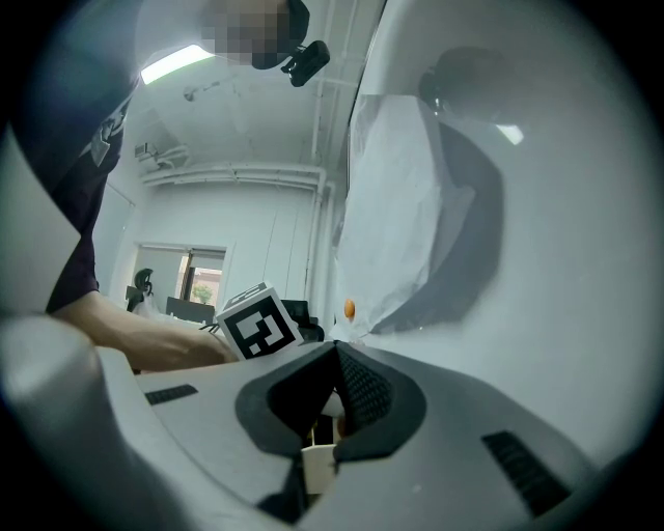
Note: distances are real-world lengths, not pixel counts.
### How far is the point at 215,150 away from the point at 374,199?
around 339cm

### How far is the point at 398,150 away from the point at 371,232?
around 8cm

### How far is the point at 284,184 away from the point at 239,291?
around 160cm

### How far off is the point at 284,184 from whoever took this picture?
around 205cm

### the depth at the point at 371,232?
around 15cm

